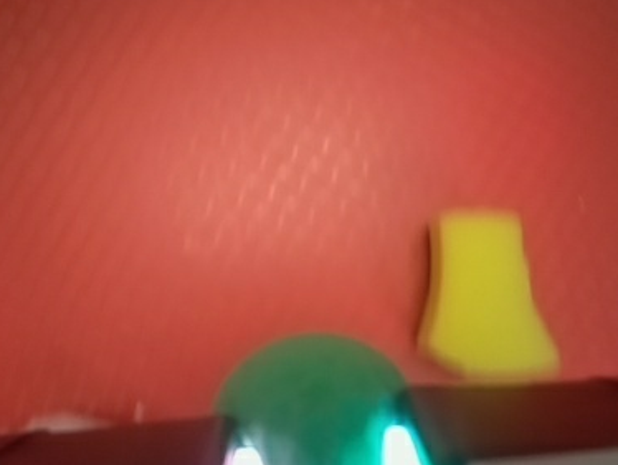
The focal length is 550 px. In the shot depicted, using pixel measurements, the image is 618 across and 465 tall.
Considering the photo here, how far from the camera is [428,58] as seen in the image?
208 mm

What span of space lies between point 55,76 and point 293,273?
0.12 m

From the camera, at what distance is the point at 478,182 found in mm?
206

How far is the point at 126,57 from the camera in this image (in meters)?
0.21

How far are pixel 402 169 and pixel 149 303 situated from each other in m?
0.11

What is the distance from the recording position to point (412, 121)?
0.21 meters

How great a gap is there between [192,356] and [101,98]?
102mm

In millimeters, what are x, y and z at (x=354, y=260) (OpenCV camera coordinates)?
(17, 10, 204)

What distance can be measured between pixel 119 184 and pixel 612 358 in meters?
0.20

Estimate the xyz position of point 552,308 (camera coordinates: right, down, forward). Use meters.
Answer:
(0.093, 0.029, 0.203)

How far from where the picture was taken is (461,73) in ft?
0.68

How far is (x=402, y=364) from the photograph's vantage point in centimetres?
20.1

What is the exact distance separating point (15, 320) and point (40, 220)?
39 mm

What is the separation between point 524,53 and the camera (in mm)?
208

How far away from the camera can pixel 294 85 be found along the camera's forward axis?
0.21 metres

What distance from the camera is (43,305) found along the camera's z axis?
204 millimetres

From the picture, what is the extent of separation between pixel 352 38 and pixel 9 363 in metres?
0.18

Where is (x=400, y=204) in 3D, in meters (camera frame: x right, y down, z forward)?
(0.034, -0.011, 0.205)
